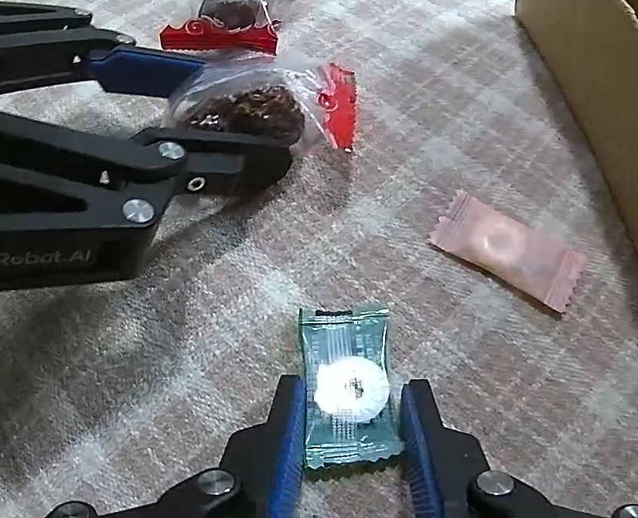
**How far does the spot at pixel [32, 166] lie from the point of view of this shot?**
0.100 metres.

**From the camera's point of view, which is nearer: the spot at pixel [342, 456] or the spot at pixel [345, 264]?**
The spot at pixel [342, 456].

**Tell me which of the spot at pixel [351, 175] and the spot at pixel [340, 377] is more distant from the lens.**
The spot at pixel [351, 175].

